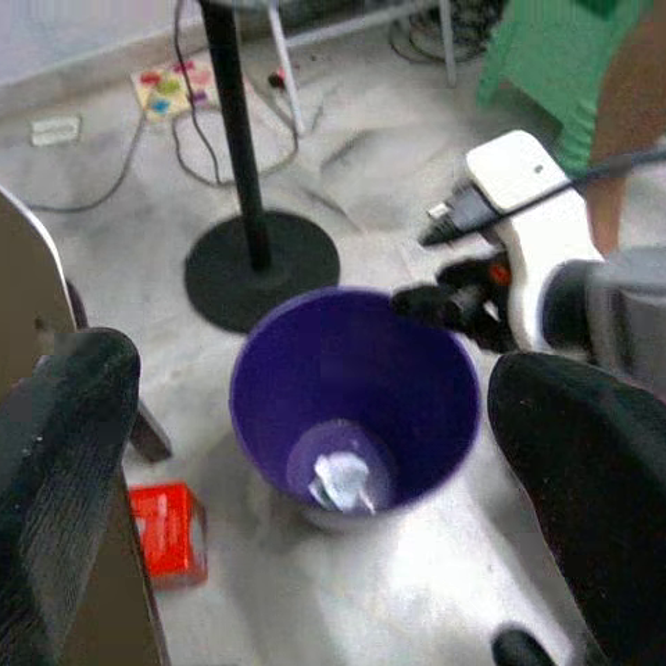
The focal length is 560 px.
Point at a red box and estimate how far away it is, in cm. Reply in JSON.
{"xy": [167, 527], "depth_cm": 72.3}
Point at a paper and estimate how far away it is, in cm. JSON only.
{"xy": [342, 480], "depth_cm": 82.1}
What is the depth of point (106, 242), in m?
1.090
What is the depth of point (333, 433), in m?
0.866
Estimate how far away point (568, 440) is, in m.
0.079
